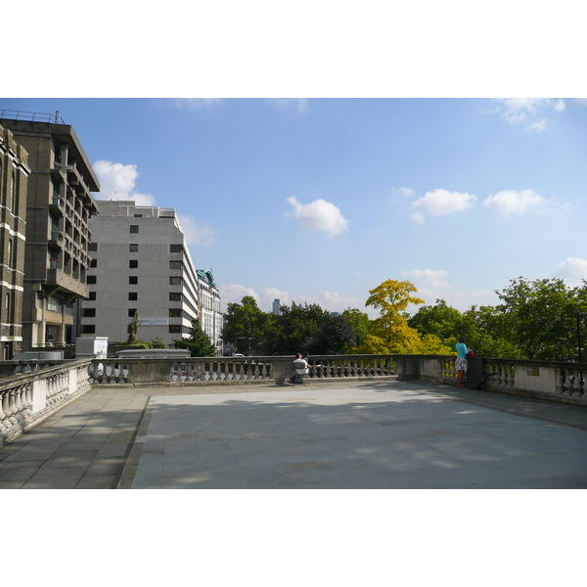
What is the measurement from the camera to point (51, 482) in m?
5.43

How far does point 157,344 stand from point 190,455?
62270 millimetres

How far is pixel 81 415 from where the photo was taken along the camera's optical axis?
10.0 metres

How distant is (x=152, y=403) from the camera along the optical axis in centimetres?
1192

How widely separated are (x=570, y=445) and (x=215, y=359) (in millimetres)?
12006

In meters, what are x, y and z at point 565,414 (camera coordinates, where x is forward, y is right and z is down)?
(9.52, 5.76, 2.55)

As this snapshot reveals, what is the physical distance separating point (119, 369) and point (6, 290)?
2876 cm

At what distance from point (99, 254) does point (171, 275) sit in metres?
12.1

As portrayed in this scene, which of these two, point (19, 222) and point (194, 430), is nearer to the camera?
point (194, 430)

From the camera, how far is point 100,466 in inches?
240

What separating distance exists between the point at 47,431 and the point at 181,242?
71.4 metres

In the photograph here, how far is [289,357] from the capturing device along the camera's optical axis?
1720 cm

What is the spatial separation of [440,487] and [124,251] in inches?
3010

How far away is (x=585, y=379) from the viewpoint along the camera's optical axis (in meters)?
10.6

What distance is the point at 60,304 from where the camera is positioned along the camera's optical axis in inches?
2110

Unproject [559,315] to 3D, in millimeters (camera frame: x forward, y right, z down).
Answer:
(35438, 20900, 1732)

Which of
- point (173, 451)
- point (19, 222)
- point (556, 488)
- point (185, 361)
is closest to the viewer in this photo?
point (556, 488)

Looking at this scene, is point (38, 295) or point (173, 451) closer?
point (173, 451)

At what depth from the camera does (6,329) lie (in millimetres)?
37781

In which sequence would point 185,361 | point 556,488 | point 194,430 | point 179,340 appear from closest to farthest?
point 556,488 → point 194,430 → point 185,361 → point 179,340

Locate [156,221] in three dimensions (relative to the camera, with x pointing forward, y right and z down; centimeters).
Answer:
(7681, -2344, -1226)

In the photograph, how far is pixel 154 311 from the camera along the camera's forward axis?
7431cm

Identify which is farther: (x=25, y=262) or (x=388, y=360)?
(x=25, y=262)
